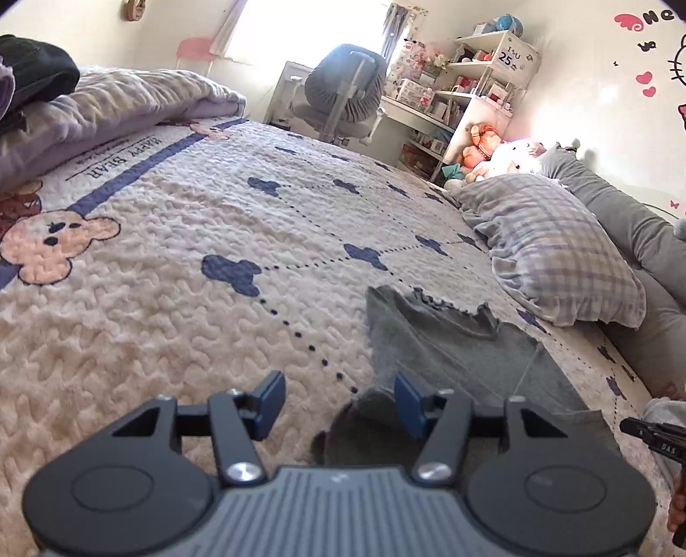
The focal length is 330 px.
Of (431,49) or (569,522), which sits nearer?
(569,522)

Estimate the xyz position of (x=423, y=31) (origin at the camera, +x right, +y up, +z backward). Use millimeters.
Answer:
(649, 2013, -2005)

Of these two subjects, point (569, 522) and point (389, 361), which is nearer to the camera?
point (569, 522)

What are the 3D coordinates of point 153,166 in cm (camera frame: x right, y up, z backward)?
(-29.4, 18.1, -42.6)

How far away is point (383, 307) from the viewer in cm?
30.2

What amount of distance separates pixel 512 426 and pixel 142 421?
0.103m

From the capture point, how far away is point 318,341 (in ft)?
0.829

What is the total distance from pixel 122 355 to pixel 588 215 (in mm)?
979

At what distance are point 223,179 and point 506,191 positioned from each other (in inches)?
30.62

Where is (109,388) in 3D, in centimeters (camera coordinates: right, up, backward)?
(-13.5, -6.0, -14.3)

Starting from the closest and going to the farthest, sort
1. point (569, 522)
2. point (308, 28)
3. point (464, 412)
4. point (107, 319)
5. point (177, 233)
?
point (569, 522) → point (464, 412) → point (107, 319) → point (177, 233) → point (308, 28)

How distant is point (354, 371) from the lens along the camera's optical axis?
0.791 ft

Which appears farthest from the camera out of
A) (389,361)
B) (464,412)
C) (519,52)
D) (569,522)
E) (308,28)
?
(308,28)

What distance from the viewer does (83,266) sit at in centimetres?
20.6

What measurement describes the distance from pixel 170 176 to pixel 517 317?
0.587 metres

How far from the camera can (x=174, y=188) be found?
388mm

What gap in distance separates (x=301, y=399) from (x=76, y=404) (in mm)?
143

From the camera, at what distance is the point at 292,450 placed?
0.168 meters

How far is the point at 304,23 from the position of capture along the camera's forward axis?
6.225ft

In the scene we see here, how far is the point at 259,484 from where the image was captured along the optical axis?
2.11 inches

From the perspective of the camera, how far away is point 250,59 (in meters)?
2.001

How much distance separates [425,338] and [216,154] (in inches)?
20.35

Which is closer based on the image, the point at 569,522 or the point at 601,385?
the point at 569,522
